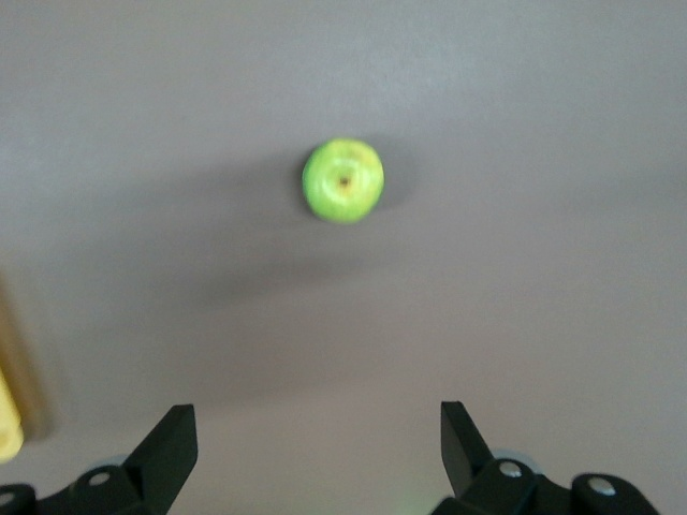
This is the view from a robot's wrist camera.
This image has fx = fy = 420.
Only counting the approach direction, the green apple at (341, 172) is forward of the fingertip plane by 9.4 in.
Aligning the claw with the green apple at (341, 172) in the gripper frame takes 0.4 in right and 4.5 in up.
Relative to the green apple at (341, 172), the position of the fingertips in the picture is lower.
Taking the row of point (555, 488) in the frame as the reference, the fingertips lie above it.
